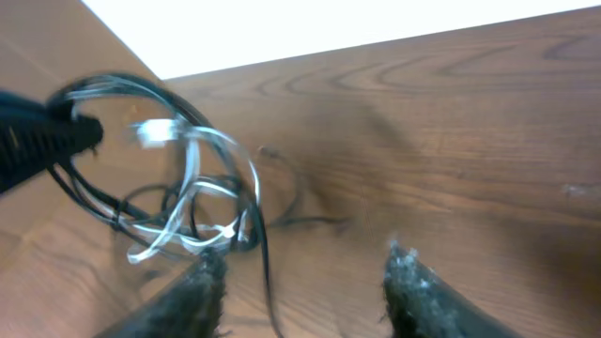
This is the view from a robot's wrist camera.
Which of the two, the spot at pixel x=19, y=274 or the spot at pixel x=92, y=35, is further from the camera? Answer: spot at pixel x=92, y=35
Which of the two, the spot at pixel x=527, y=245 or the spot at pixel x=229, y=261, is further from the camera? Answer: spot at pixel x=229, y=261
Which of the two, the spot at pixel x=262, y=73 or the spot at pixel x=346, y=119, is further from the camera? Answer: spot at pixel x=262, y=73
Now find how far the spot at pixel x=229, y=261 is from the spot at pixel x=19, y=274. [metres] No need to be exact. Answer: 0.63
